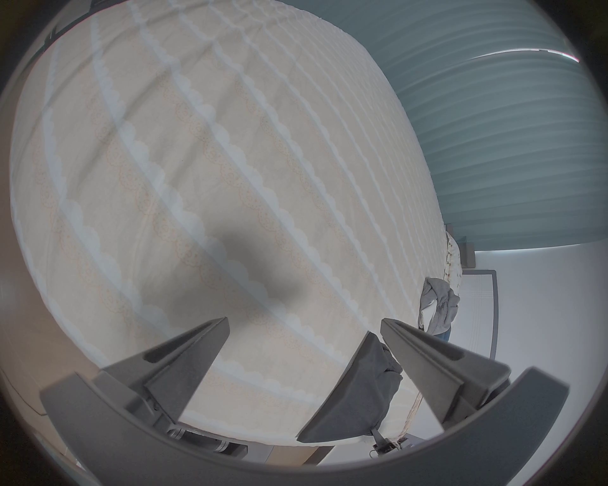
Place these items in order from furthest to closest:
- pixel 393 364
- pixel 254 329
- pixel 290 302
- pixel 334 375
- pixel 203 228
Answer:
1. pixel 393 364
2. pixel 334 375
3. pixel 290 302
4. pixel 254 329
5. pixel 203 228

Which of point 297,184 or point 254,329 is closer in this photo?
point 254,329

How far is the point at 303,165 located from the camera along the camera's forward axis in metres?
0.201

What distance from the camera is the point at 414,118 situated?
946 mm

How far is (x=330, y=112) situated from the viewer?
245 mm

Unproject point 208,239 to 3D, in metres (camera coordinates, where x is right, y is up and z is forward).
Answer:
(-0.082, 0.003, 0.131)

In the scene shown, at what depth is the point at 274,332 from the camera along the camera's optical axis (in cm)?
16.3

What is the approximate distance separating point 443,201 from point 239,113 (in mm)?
1764

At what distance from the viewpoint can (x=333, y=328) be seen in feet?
0.717

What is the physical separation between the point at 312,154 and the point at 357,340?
309mm

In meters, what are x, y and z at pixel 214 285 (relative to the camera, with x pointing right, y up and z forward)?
(-0.078, -0.037, 0.131)

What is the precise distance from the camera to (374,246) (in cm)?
29.6

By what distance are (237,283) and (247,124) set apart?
0.171 meters

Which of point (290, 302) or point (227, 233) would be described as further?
point (290, 302)

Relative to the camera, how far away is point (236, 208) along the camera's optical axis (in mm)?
148

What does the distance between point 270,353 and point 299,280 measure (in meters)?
0.089

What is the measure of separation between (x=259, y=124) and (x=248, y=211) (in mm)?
108

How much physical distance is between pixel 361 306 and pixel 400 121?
838mm

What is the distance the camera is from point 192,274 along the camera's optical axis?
12.0 centimetres

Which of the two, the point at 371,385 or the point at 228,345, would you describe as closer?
the point at 228,345

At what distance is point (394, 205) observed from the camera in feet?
1.224

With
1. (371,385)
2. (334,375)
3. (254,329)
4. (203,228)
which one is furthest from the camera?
(371,385)

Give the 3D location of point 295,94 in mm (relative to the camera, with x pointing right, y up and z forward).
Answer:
(-11, 228, 198)
